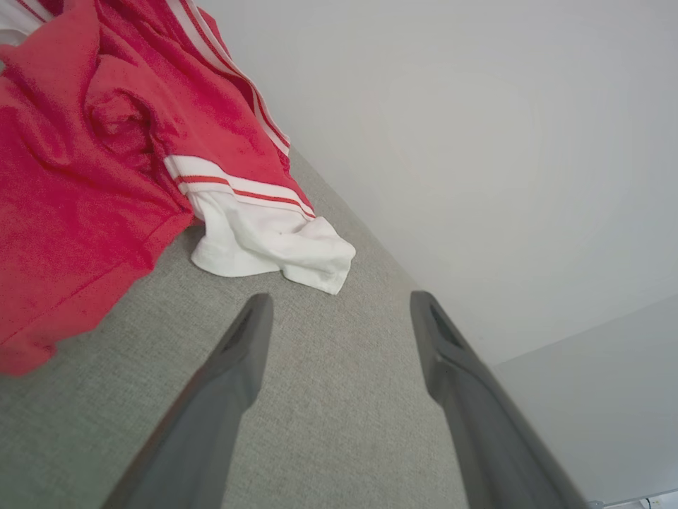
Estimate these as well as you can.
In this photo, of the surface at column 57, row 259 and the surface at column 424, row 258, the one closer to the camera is the surface at column 57, row 259.
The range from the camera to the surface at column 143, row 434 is 14.8 cm.
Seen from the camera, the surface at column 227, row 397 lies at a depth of 7.4 cm.
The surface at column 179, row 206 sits 18.8 cm from the camera.
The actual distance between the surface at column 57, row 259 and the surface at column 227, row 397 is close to 12.4 cm.
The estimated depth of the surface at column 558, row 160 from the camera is 55.5 cm.
